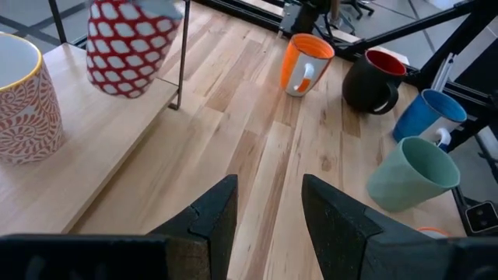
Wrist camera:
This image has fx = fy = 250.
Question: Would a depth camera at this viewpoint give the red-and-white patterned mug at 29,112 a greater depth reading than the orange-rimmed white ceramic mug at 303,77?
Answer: No.

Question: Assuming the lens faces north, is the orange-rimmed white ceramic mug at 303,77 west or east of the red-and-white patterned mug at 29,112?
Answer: East.

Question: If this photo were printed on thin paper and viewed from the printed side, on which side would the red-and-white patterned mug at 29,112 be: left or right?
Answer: Left.

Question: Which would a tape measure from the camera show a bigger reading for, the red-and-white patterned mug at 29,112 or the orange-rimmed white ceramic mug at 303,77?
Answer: The orange-rimmed white ceramic mug.

